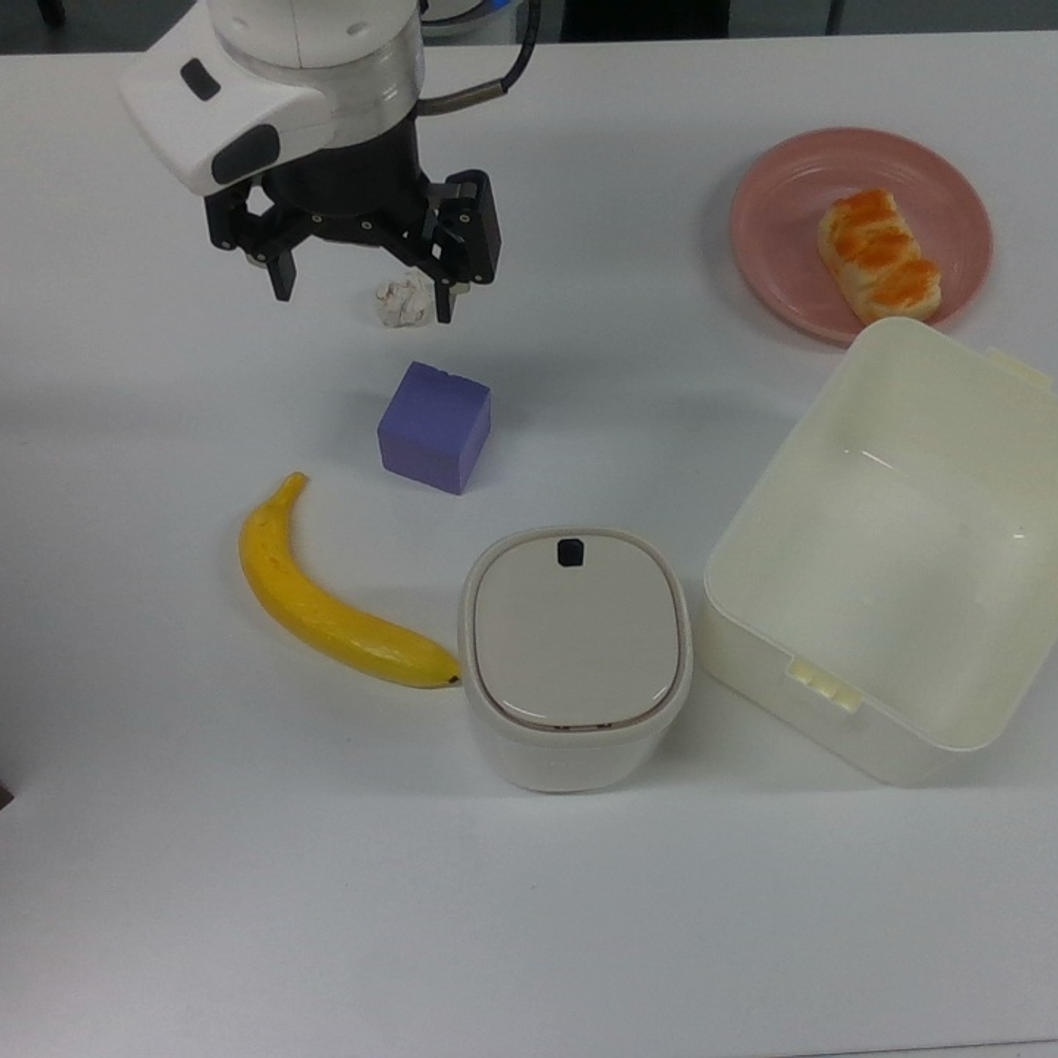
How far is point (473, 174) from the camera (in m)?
0.65
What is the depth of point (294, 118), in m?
0.55
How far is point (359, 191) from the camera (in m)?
0.61
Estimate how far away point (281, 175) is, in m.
0.61
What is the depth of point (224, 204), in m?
0.67
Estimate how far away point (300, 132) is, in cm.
55.4
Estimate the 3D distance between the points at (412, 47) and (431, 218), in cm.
13.7
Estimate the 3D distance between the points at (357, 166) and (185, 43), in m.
0.09
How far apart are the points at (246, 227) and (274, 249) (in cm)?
1.9
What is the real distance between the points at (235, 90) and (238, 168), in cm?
3.2
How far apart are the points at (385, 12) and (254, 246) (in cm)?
20.0
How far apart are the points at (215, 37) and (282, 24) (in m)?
0.05
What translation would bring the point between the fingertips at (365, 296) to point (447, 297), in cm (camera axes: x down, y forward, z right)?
0.5, -2.4, 4.8
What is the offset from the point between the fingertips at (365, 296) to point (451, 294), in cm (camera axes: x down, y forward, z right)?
0.4, -2.7, 5.1
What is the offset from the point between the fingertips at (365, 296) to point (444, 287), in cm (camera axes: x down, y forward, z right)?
0.2, -3.8, 4.7
